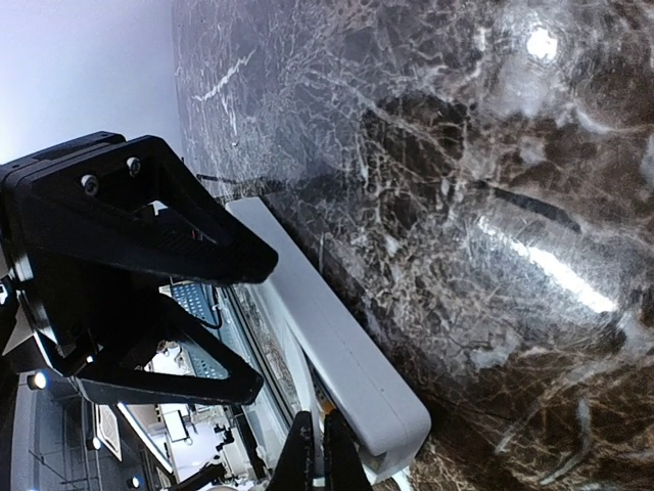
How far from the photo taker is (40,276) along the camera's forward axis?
9.3 cm

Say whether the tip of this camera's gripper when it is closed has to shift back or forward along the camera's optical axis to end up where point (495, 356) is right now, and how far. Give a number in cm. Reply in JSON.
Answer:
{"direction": "back", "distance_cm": 3.1}

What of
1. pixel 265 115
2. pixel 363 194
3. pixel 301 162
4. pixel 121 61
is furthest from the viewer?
pixel 121 61

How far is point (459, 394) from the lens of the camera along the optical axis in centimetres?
7.4

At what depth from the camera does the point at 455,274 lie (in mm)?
69

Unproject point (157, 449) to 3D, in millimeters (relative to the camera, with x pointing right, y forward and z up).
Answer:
(-1967, 3512, -2504)

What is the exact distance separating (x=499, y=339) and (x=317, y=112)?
0.280 ft

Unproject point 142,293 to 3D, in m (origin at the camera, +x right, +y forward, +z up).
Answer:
(-0.085, 0.155, -0.023)

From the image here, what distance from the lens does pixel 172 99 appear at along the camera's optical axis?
2.027 ft

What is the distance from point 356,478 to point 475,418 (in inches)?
1.24

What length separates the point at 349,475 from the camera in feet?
0.201

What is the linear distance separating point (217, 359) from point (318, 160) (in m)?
0.087

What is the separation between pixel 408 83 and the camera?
0.067m

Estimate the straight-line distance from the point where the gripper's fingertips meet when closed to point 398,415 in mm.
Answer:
25

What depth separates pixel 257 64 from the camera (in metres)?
0.150

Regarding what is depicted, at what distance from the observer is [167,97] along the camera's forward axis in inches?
24.10

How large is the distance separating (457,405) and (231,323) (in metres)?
0.386

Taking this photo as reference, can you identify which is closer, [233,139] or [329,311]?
[329,311]

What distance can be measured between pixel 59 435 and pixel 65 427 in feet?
0.642

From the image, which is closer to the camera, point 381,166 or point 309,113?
point 381,166

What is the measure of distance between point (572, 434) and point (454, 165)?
0.056 meters

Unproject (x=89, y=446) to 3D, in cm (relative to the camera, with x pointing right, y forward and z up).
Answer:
(-303.9, 345.3, -266.6)

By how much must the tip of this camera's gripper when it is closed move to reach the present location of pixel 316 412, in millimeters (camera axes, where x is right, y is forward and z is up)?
(-1, 9, -1)

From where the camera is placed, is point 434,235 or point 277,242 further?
point 277,242

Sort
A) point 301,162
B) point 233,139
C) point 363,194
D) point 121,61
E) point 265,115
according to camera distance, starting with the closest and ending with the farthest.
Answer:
point 363,194 < point 301,162 < point 265,115 < point 233,139 < point 121,61

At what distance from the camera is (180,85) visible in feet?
1.613

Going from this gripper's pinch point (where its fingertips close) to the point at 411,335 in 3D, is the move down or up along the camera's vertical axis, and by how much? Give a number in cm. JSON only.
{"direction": "up", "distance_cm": 2.8}
